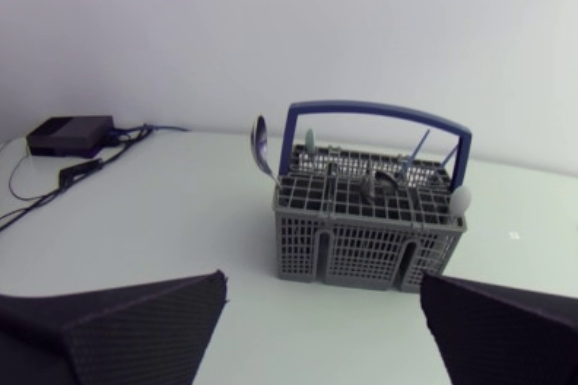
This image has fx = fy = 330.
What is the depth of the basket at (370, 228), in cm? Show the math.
Physical span ≈ 22.2 cm
Opposite edges: (275, 186), (465, 205)
Apparent span = √((465 - 275)² + (205 - 186)²) = 191 px
Distance from the camera = focal length × physical span / apparent span = 330 × 22.2 / 191 = 38.4 cm
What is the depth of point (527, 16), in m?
0.533
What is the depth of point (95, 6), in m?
0.540
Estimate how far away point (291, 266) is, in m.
0.404
